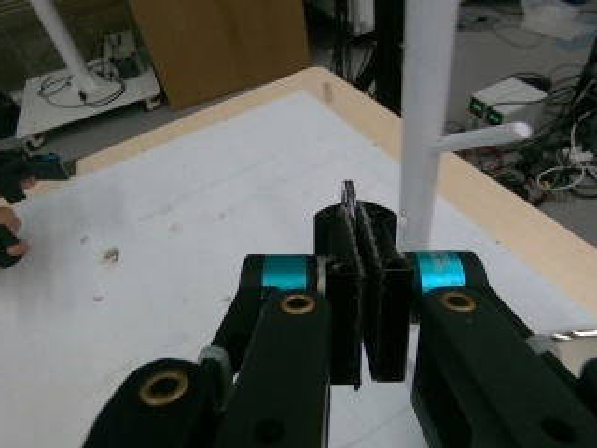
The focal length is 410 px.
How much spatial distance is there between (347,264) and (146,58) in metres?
2.321

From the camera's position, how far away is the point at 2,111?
1.979 meters

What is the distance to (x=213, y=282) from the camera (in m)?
0.401

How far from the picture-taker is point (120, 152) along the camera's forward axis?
0.614 meters

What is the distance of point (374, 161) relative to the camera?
1.594 feet

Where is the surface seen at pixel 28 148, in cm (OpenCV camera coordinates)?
(-124.4, -34.9, 189.3)

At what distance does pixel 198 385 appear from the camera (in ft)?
0.181

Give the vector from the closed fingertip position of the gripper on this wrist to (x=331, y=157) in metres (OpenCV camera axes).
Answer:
(0.029, -0.089, 0.393)

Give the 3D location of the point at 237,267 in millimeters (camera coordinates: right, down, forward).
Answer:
(-60, 44, 408)

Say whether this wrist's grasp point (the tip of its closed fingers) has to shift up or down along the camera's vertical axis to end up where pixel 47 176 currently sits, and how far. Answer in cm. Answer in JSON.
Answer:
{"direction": "up", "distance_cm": 5.5}

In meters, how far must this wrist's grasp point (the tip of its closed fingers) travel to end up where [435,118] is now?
0.102

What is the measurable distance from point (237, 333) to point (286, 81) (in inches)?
26.67

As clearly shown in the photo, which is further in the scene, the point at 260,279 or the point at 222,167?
the point at 222,167

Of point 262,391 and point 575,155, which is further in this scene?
point 575,155

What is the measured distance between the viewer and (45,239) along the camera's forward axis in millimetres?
484

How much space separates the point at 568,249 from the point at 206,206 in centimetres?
37.6

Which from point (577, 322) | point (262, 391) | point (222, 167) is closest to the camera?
point (262, 391)

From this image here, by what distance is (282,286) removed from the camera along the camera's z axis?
0.085 m

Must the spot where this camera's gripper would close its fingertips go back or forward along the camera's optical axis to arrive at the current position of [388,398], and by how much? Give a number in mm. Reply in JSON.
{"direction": "forward", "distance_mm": 187}

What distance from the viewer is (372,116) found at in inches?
22.78

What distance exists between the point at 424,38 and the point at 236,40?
187.2 cm

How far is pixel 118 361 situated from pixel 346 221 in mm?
330

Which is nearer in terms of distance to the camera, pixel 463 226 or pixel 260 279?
pixel 260 279

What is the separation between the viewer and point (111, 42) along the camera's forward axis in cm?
212.1

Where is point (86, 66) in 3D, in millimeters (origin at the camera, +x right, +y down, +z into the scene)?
(-1051, -784, 2029)

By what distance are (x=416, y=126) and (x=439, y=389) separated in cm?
14.2

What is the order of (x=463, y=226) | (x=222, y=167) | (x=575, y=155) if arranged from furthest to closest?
(x=575, y=155) → (x=222, y=167) → (x=463, y=226)
